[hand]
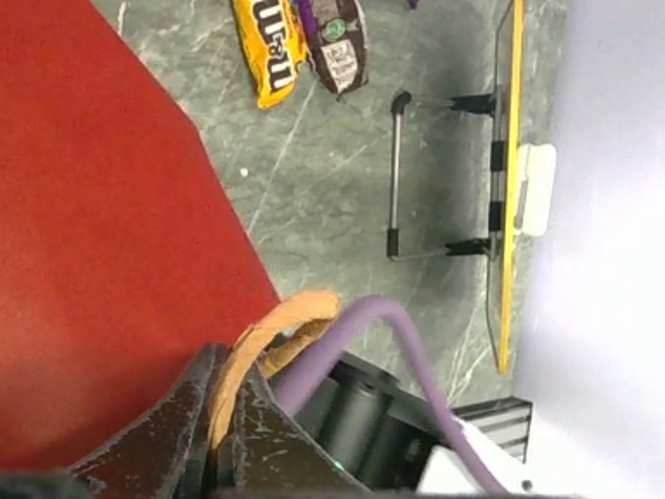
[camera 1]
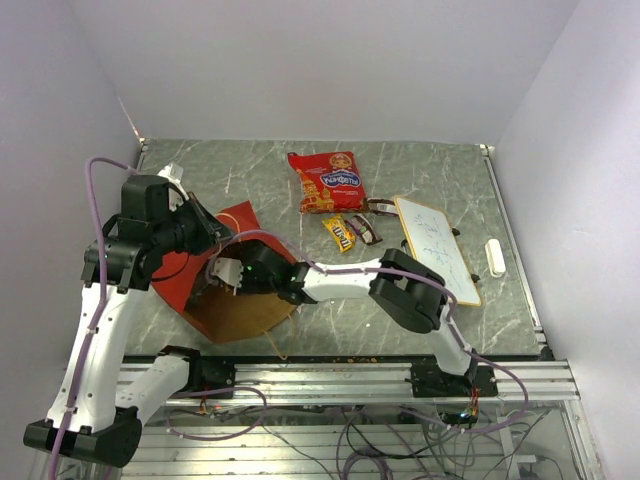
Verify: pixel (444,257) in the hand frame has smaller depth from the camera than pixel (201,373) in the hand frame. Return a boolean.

False

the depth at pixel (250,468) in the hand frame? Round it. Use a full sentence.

The camera depth at pixel (250,468) in the hand frame is 8 centimeters.

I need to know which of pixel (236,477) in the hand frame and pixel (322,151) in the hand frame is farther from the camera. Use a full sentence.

Between pixel (236,477) in the hand frame and pixel (322,151) in the hand frame, the object deeper in the scene is pixel (322,151) in the hand frame.

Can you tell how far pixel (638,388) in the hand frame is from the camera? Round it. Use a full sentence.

The distance from the camera to pixel (638,388) in the hand frame is 84 centimeters.

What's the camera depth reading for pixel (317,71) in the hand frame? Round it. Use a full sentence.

The camera is separated from pixel (317,71) in the hand frame by 55 centimeters.

